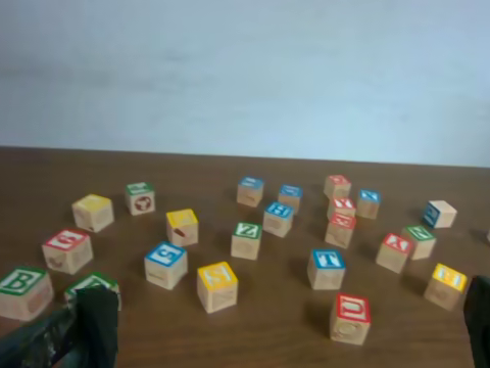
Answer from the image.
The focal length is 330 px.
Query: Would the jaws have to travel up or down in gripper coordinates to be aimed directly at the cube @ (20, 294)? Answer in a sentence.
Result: In the gripper's frame, the vertical direction toward the cube @ (20, 294) is down.
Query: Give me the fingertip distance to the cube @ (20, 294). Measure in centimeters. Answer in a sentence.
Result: Distance from the claw tips to the cube @ (20, 294) is estimated at 27.6 cm.
